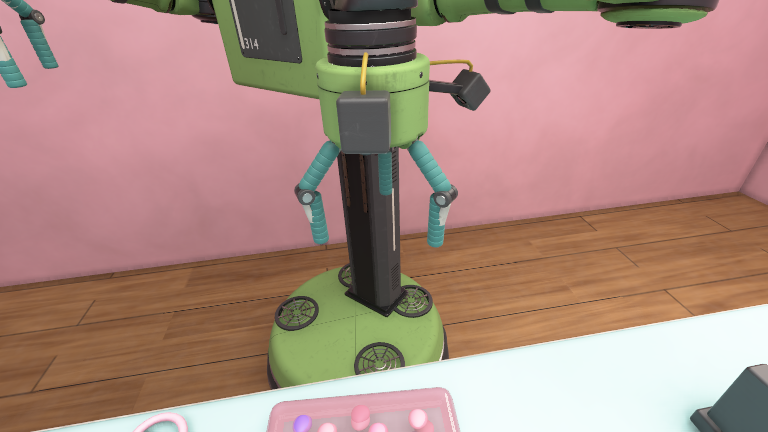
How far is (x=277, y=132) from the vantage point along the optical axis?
4.783 ft

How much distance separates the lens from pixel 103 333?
1.384 meters

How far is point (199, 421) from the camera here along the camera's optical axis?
0.357 metres

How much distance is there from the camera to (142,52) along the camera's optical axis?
123.3cm

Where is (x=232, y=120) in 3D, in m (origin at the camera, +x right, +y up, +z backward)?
(-0.597, 0.376, -1.403)

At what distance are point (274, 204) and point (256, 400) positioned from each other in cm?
133.5

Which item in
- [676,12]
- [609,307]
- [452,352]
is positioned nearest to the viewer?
[676,12]

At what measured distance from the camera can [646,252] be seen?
1.662 meters

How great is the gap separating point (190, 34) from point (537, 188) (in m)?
1.648

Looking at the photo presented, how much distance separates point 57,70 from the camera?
48.06 inches

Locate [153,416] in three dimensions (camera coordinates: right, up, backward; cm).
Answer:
(-23.0, -20.0, -35.6)

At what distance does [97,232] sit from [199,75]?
34.19 inches

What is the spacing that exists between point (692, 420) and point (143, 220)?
1837 millimetres

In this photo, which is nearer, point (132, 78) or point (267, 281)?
point (132, 78)

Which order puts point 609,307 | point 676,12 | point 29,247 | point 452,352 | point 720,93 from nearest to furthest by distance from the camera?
point 676,12 → point 452,352 → point 609,307 → point 29,247 → point 720,93

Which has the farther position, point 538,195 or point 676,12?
point 538,195

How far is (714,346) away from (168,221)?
1.793 meters

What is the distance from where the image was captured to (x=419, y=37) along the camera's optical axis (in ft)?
4.437

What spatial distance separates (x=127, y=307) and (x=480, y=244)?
1593 mm

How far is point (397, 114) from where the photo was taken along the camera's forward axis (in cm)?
24.2

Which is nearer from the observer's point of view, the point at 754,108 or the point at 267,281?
the point at 267,281

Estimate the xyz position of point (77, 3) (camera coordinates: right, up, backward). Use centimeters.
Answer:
(-97.5, 67.6, -113.4)

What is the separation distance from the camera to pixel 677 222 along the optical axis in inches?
72.79
